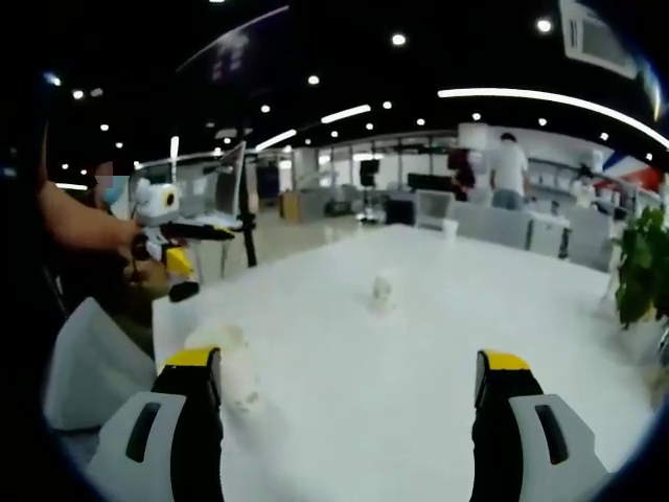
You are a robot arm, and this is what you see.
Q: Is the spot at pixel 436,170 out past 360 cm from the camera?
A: yes
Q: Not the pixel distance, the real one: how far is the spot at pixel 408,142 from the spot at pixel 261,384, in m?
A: Somewhere around 6.150 m.
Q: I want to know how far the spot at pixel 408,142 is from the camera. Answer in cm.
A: Approximately 520.9 cm.
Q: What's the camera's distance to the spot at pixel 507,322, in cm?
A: Its depth is about 34.5 cm.
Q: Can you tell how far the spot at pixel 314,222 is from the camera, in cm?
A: It's about 536.3 cm away.
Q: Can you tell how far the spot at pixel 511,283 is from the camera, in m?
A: Depth: 0.491 m.
